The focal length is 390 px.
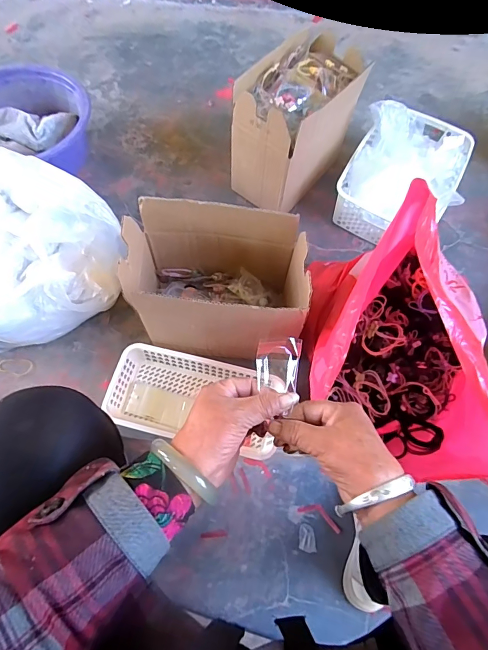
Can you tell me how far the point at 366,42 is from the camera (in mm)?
1088

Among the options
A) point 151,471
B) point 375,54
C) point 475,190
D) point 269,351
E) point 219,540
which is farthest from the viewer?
point 375,54

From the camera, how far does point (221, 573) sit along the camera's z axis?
69.9 centimetres

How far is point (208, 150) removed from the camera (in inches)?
34.39

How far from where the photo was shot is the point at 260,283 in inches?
25.74

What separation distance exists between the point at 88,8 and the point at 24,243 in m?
0.918

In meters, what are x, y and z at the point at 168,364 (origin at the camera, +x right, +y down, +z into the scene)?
(-0.125, 0.065, 0.649)

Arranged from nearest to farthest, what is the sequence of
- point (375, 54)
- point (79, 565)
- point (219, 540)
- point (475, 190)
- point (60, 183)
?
point (79, 565) < point (60, 183) < point (219, 540) < point (475, 190) < point (375, 54)

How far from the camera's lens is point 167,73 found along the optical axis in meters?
0.981

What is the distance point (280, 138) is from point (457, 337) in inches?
16.38

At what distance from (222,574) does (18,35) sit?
137.7cm

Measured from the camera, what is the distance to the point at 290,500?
2.463ft

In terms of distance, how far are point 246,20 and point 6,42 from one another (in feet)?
2.125

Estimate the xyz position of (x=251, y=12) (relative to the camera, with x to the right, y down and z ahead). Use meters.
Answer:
(0.022, -0.900, 1.122)

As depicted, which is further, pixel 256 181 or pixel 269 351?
pixel 256 181

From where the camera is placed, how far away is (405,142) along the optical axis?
2.528ft

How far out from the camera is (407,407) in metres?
0.563

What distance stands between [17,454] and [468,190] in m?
0.946

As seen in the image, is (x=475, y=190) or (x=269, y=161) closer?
(x=269, y=161)

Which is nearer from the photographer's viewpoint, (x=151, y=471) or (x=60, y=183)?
(x=151, y=471)

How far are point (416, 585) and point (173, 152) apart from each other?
866 millimetres

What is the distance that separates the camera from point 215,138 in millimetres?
888

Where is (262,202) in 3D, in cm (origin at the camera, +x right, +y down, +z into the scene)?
(3.6, -24.3, 77.3)
